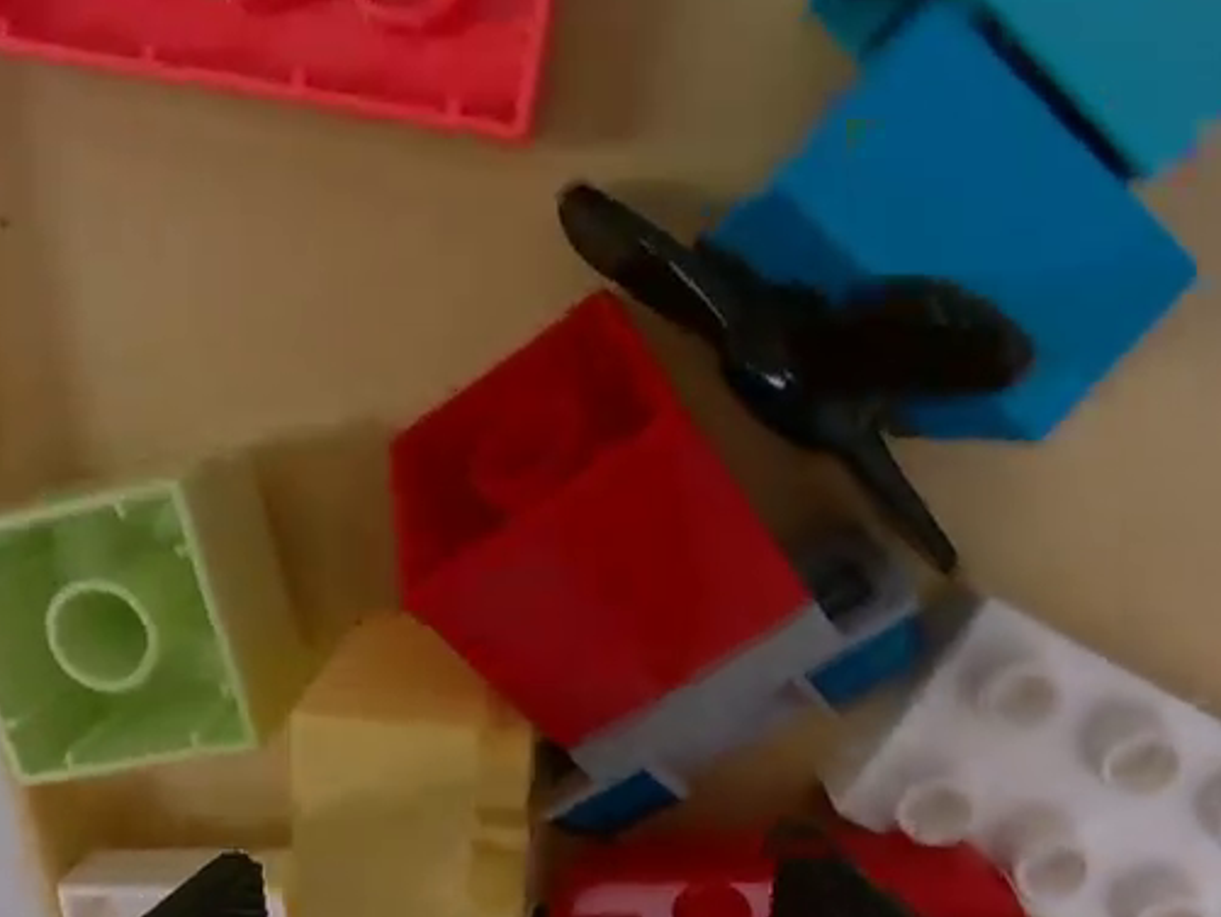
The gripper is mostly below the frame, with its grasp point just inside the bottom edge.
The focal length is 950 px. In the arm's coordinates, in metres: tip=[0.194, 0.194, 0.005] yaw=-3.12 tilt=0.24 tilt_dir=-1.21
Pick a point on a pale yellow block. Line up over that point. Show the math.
Pale yellow block: pixel (387, 862)
Going straight down, the gripper lands at: (529, 846)
Offset right in the picture ≈ -0.016 m
Offset up in the picture ≈ -0.002 m
Picture right, in the arm's axes = (cos(yaw), sin(yaw)) = (cos(-3.12), sin(-3.12)) = (-1.000, -0.022)
Picture up, in the arm's axes = (-sin(yaw), cos(yaw)) = (0.022, -1.000)
Move = offset right × picture right + offset up × picture up = -0.016 × (-1.000, -0.022) + (-0.002) × (0.022, -1.000) = (0.016, 0.002) m
Target = tip + move = (0.194, 0.194) + (0.016, 0.002) = (0.210, 0.196) m
Length of the move = √(0.016² + 0.002²) = 0.016 m
Already lined up (within 0.02 m)? 0.016 < 0.02, so yes
